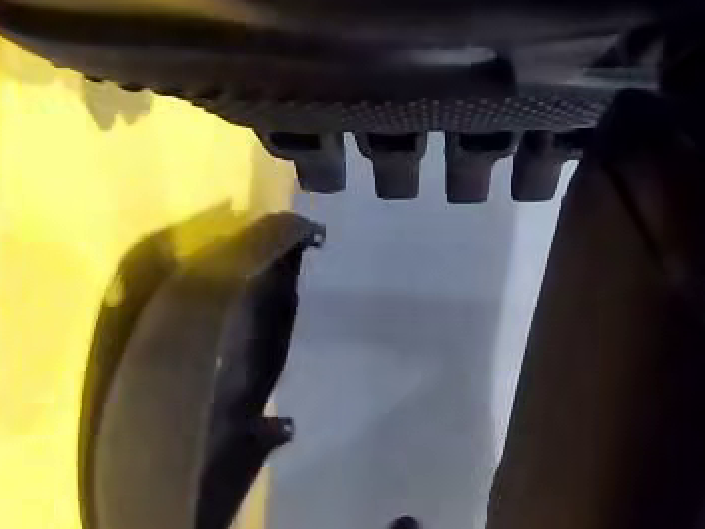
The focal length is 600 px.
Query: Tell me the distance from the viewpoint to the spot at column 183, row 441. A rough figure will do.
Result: 21 centimetres
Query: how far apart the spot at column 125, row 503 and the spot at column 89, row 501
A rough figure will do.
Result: 2 centimetres
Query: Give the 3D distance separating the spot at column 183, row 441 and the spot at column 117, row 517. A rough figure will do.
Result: 4 centimetres
